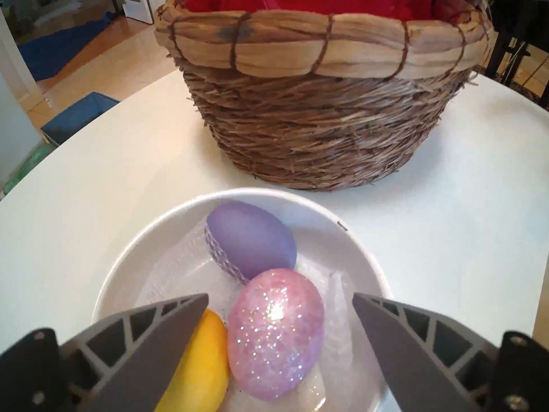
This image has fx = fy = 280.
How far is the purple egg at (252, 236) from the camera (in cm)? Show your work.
Real span ≈ 4.3 cm
Edges: (210, 250), (286, 226)
Span in the image = √((286 - 210)² + (250 - 226)²) = 80 px
Distance from the camera = focal length × real span / span in the image = 280 × 4.3 / 80 = 15.1 cm
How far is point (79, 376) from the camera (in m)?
0.063
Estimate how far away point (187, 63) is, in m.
0.154
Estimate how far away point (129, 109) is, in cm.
30.4
